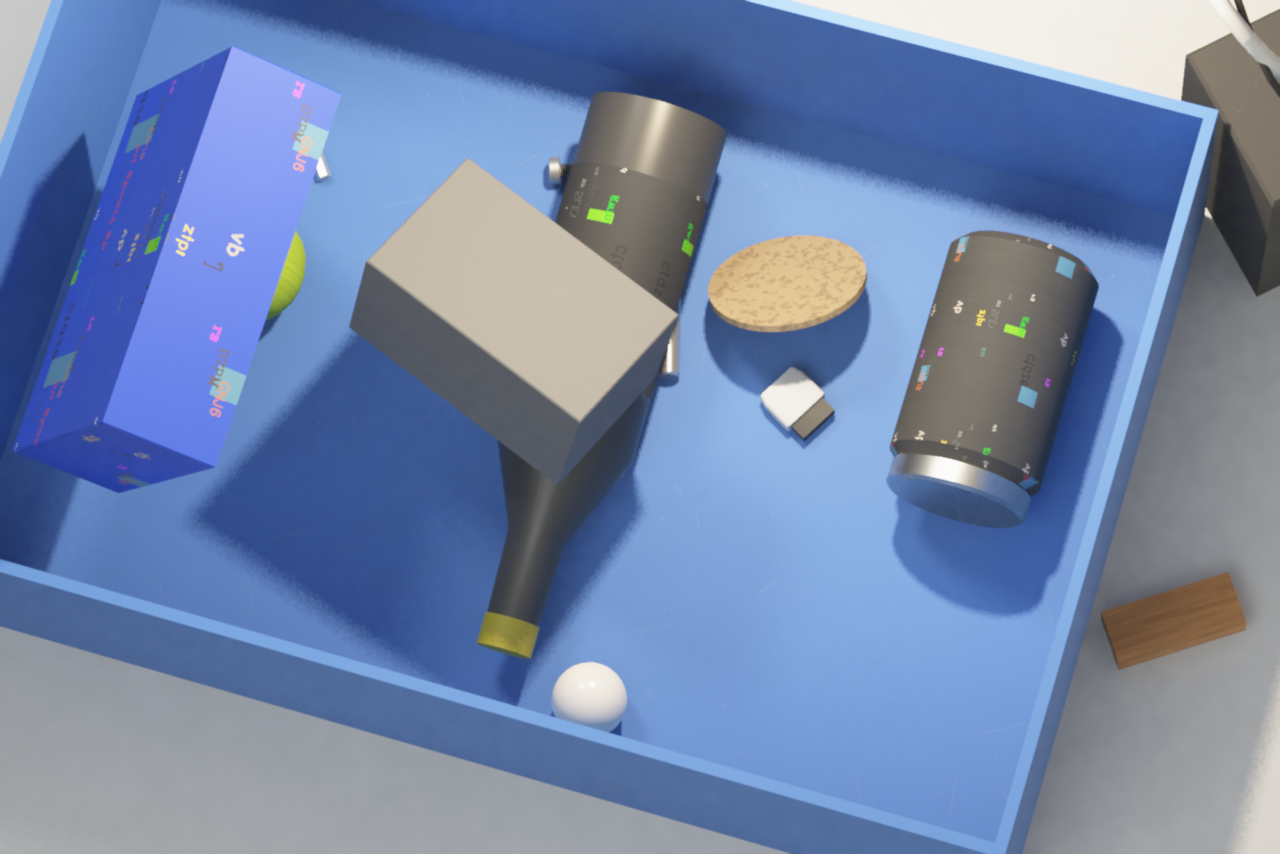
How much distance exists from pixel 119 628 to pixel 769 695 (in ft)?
1.14

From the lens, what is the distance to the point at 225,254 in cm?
226.3

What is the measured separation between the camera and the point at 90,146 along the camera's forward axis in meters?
2.47

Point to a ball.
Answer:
(590, 697)

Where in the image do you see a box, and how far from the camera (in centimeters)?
(512, 320), 229.5 centimeters

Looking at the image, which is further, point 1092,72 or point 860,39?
point 1092,72

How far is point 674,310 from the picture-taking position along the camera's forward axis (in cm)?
240.4

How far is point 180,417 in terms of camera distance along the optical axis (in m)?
2.24

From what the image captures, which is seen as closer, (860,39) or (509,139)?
(860,39)

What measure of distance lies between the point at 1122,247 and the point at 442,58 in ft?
1.29

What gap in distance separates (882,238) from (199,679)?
44.1 cm

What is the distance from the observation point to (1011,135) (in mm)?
2401

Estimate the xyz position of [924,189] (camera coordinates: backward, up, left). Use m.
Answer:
(-2.464, 0.130, -0.156)

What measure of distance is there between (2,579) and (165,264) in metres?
0.19

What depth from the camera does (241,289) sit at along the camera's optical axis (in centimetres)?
226.5

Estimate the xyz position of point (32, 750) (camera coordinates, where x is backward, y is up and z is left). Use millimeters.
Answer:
(-2422, -174, 327)

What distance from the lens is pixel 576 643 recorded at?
7.911 feet

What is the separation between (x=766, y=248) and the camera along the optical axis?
8.048 feet
